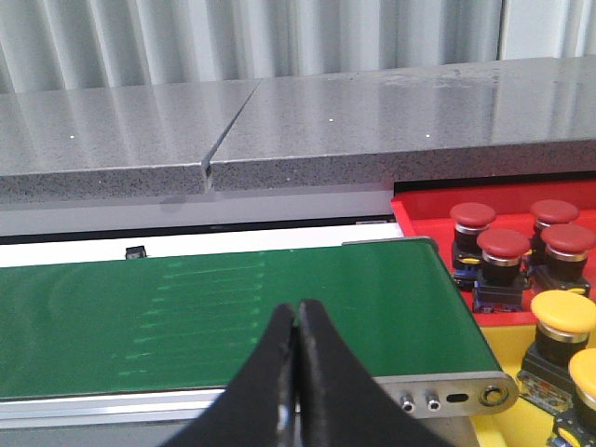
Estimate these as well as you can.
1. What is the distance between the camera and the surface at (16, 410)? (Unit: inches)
~10 inches
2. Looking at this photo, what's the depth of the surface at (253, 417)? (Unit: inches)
~3 inches
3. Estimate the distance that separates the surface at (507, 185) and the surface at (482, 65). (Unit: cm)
~58 centimetres
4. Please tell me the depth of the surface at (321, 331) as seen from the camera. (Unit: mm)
~96 millimetres
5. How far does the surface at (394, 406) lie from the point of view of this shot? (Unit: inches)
~3 inches
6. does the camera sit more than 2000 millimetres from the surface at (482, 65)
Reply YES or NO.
NO
